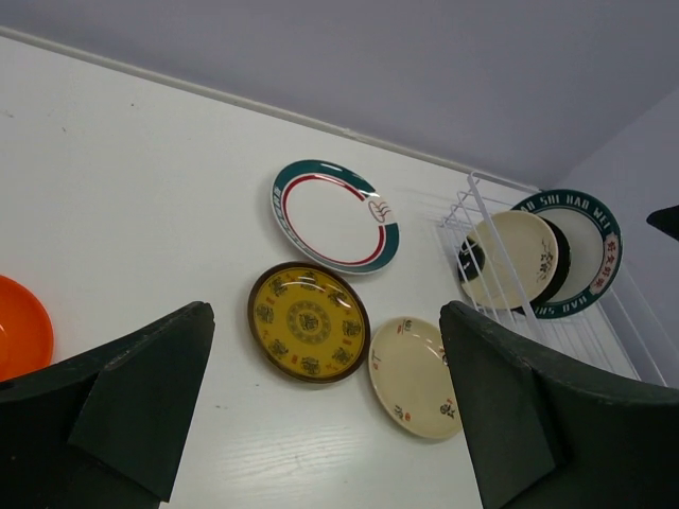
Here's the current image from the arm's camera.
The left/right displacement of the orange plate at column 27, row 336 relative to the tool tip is 253 mm to the left.
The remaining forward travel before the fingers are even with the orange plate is 83 mm.
